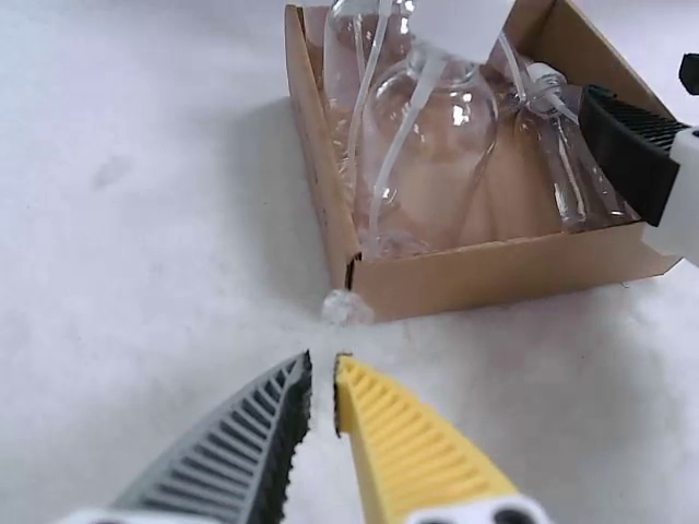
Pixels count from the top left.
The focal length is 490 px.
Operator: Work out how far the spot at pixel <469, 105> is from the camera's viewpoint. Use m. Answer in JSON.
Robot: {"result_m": 0.141}
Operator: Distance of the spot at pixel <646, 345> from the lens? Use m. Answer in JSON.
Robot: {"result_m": 0.206}
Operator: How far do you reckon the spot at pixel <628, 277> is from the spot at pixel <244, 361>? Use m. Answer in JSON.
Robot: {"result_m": 0.171}
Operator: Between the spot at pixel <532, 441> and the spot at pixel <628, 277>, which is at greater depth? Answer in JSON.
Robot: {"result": "spot at pixel <628, 277>"}
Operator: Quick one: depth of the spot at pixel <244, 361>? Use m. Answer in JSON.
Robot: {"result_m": 0.193}
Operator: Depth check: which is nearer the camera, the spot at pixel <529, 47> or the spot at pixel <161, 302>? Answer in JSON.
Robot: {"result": "spot at pixel <161, 302>"}
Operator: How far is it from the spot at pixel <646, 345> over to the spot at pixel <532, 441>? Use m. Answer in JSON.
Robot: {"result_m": 0.069}
